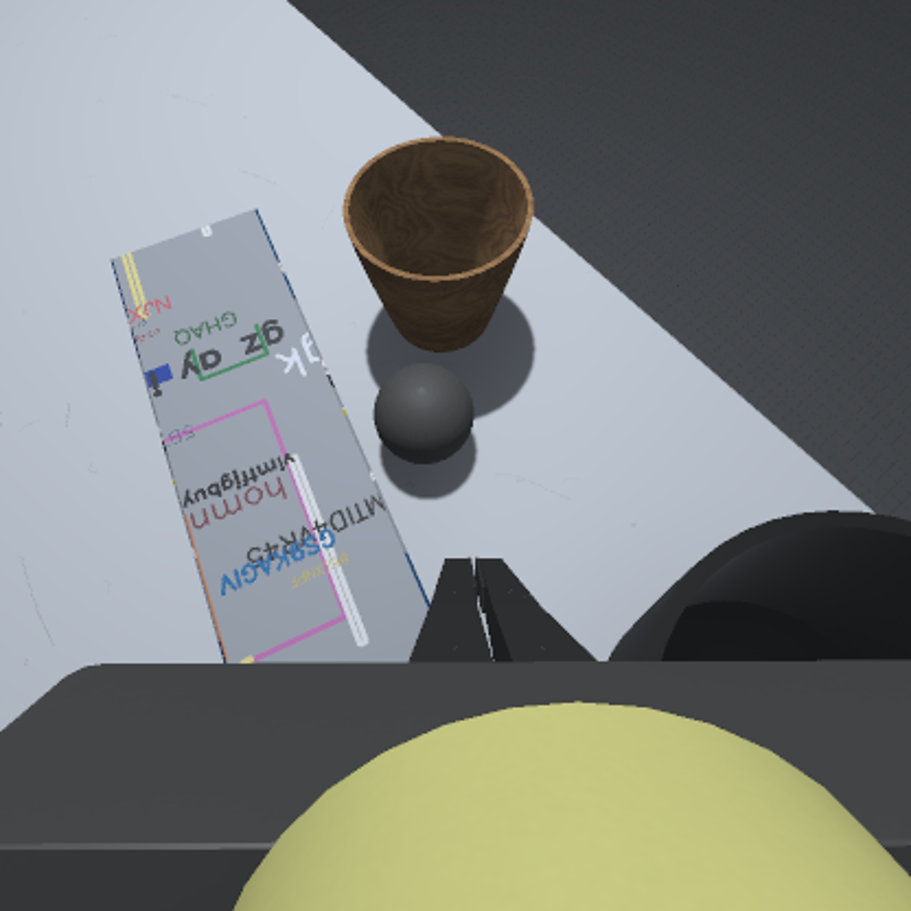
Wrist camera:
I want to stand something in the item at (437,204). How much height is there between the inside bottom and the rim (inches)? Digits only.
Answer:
2.6
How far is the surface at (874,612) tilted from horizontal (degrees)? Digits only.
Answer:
85
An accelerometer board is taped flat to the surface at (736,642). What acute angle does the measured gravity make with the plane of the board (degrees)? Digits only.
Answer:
90
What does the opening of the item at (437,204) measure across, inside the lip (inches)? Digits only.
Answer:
2.6
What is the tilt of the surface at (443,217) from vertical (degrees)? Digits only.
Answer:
11
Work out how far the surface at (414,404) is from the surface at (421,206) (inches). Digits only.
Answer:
3.8
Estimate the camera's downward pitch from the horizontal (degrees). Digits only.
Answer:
68
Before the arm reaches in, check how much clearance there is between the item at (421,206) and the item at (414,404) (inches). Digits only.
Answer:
0.6
